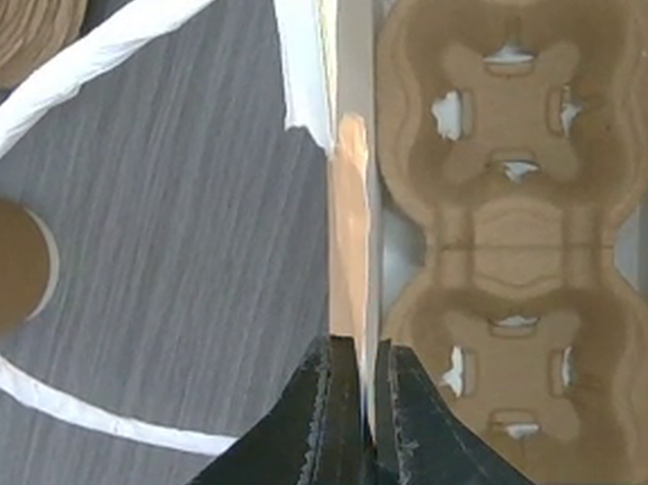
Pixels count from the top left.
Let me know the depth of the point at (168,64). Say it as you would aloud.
Forty-three centimetres.
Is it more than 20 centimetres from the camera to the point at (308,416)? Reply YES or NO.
NO.
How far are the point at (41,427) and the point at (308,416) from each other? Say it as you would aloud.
Thirty-seven centimetres.
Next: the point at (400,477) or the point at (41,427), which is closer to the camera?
The point at (400,477).
